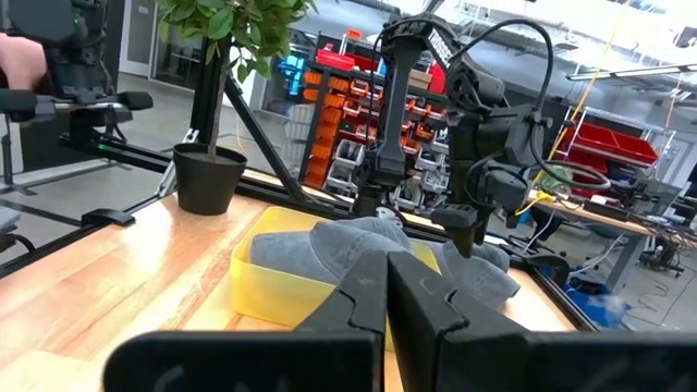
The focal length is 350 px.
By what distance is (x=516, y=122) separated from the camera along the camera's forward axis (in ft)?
1.410

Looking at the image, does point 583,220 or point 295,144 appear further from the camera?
point 295,144

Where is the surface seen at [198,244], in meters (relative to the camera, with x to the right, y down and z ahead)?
(-0.210, 0.064, 0.483)

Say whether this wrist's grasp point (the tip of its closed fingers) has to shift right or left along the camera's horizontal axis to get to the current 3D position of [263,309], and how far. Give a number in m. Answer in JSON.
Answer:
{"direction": "left", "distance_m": 0.103}

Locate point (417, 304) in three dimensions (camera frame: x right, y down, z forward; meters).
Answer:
(0.013, 0.021, 0.069)

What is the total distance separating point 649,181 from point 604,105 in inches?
92.12

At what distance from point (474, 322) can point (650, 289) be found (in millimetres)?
3982

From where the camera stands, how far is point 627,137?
3368mm

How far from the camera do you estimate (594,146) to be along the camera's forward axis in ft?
11.147

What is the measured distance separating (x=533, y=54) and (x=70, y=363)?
189.51 inches

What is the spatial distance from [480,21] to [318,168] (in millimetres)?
3011

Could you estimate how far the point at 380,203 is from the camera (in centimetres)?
69.4

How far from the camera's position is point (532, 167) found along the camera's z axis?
45.6 centimetres

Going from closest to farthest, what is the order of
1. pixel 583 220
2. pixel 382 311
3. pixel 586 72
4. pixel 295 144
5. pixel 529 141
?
1. pixel 382 311
2. pixel 529 141
3. pixel 583 220
4. pixel 295 144
5. pixel 586 72

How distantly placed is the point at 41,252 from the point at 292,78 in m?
3.814

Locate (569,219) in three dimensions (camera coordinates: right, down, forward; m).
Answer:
(1.259, 0.124, 1.998)

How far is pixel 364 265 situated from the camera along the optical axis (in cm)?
8.9

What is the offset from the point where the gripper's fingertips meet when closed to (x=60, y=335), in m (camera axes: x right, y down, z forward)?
(-0.254, 0.098, 0.181)

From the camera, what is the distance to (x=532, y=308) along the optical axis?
559 mm

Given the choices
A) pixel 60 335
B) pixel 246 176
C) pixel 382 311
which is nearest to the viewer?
pixel 382 311

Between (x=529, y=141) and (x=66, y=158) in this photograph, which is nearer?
(x=529, y=141)

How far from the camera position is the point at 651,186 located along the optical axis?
8.364 feet

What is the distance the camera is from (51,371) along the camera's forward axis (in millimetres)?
260

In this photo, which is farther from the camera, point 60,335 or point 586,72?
point 586,72

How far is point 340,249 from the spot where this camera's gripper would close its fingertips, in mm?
268

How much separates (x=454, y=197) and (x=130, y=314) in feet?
1.341

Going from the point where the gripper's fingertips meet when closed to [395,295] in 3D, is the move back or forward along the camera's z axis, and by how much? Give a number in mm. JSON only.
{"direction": "back", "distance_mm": 24}
